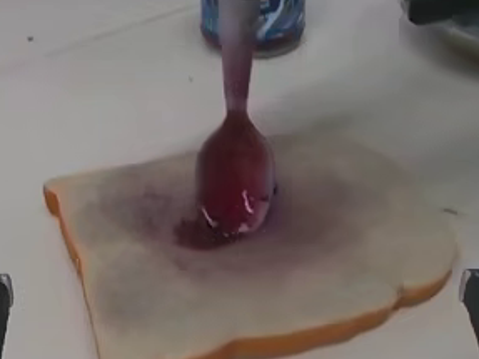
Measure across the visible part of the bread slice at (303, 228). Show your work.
Real span ≈ 12.7 cm
Opposite edges: (84, 294), (422, 193)
Span in pixels = √((422 − 84)² + (294 − 193)²) = 353 px
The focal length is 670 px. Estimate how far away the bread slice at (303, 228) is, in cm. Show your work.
Distance from the camera = focal length × real span / span in pixels = 670 × 12.7 / 353 = 24.1 cm
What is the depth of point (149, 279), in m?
0.218
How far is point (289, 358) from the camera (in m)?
0.206
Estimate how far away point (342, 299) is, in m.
0.211
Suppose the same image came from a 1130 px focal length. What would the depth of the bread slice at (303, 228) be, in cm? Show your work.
Distance from the camera = focal length × real span / span in pixels = 1130 × 12.7 / 353 = 40.7 cm
